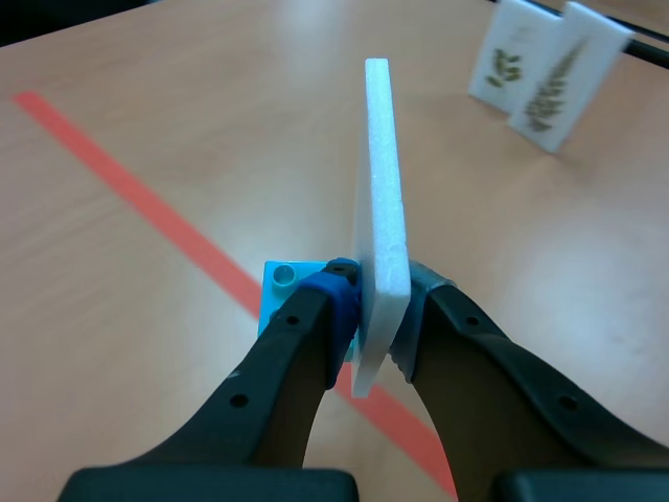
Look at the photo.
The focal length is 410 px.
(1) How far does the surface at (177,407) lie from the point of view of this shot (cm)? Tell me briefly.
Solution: Close to 22 centimeters.
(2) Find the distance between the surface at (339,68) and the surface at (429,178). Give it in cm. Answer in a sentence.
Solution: I get 17 centimeters.
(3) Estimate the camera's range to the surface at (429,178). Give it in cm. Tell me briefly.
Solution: Looks like 34 centimeters.
